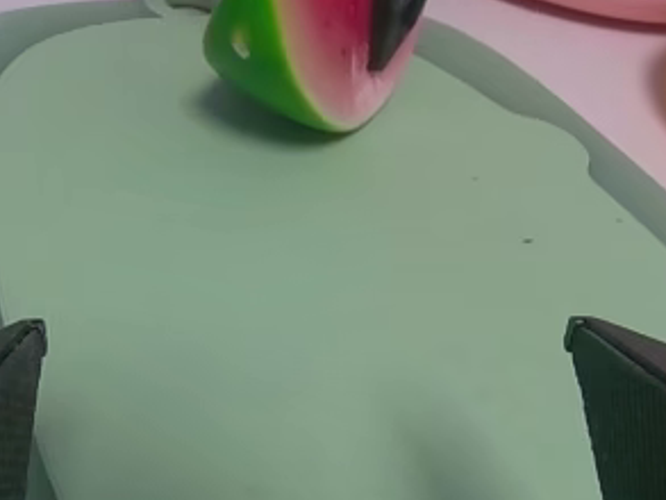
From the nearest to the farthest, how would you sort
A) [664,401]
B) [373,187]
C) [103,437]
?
[664,401]
[103,437]
[373,187]

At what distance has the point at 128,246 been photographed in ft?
0.736

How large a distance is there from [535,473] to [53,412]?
10.1cm

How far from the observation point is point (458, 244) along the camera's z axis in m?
0.251

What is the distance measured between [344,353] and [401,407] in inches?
0.76

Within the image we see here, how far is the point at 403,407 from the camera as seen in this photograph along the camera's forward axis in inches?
7.80

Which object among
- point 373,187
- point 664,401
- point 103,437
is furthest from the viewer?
point 373,187

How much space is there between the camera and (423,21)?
369 mm

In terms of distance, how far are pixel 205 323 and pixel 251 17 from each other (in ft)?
0.277

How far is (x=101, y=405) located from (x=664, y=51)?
294mm

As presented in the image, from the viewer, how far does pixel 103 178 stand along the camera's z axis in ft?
0.805

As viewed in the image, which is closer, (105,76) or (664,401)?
(664,401)

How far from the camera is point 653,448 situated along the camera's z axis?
0.350 ft

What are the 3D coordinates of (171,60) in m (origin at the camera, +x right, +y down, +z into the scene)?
(-0.055, -0.065, 0.306)

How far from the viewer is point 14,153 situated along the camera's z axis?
247 mm

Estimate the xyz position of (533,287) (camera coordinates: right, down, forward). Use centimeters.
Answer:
(5.2, 1.0, 24.1)

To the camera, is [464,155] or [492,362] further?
[464,155]

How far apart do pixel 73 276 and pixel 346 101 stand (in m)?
0.105

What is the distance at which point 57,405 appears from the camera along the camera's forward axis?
18.0 centimetres

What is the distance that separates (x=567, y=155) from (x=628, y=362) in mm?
195

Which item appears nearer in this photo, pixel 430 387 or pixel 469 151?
pixel 430 387

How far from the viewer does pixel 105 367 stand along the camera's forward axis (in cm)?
19.1

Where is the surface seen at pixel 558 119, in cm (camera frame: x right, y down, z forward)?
(7.7, -4.5, 32.2)
